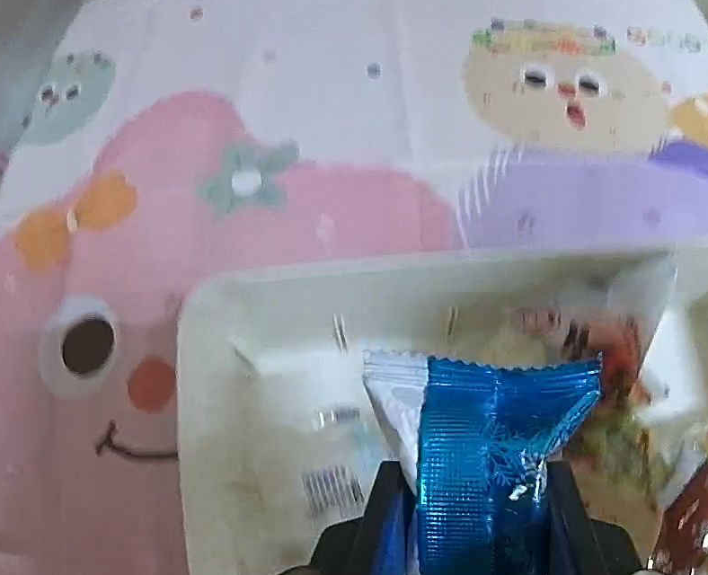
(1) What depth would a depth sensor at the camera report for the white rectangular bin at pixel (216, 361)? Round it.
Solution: 26 cm
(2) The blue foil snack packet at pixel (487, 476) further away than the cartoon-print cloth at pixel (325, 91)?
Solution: no
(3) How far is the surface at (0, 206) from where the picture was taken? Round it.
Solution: 38 cm
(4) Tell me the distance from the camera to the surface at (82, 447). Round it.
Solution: 30 cm
